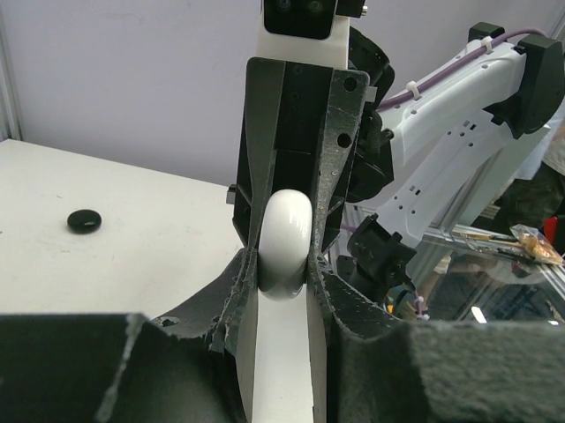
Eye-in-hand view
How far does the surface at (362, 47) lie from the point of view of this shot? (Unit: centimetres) About 26.5 centimetres.
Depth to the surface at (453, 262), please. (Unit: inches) About 29.4 inches.
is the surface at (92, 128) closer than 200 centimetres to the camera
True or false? True.
